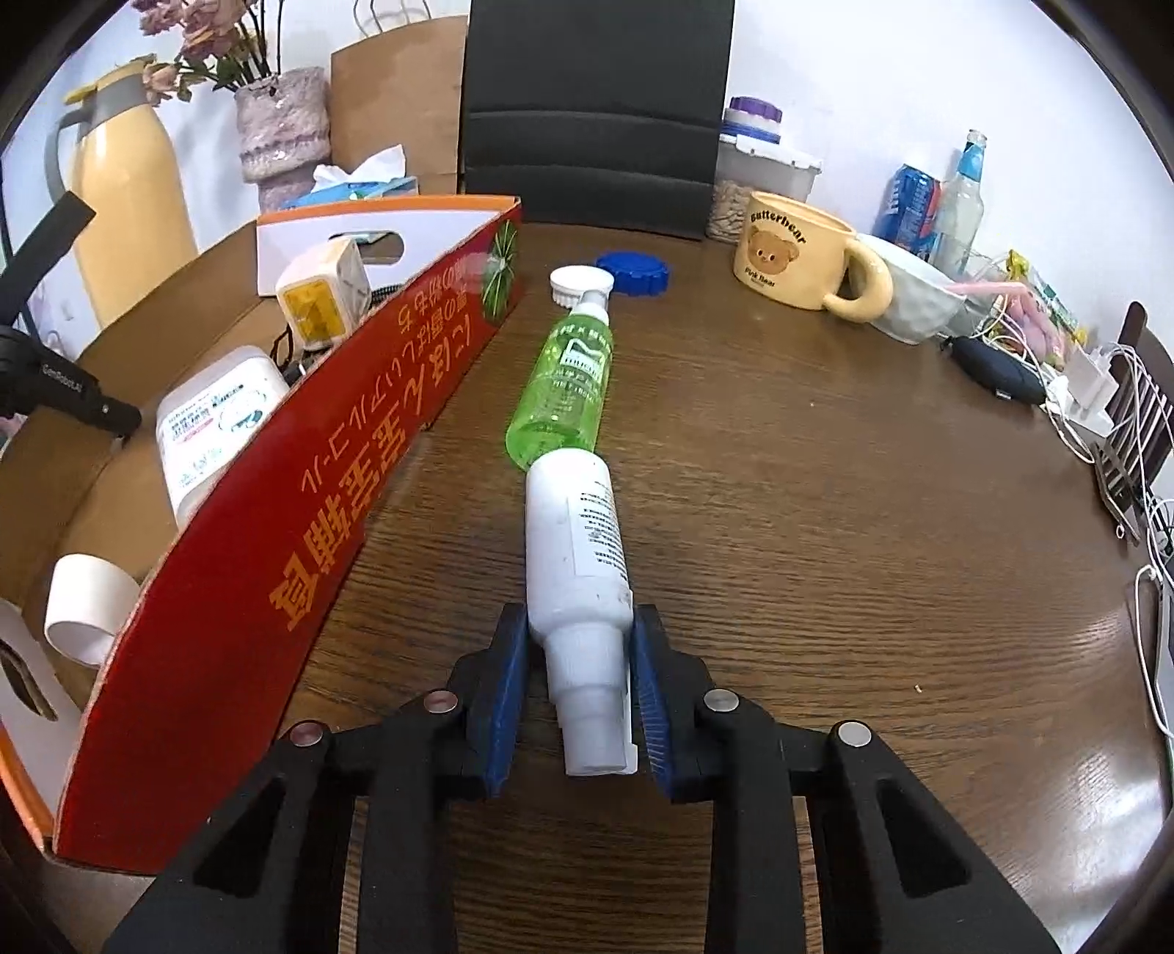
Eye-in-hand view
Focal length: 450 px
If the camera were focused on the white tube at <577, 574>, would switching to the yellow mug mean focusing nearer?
No.
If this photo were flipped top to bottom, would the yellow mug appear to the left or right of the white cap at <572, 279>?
Right.
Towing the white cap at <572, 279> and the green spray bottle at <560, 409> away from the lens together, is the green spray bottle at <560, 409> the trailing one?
Yes.
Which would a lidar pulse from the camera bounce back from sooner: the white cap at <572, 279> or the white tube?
The white tube.
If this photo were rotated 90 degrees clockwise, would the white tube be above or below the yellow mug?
Above.
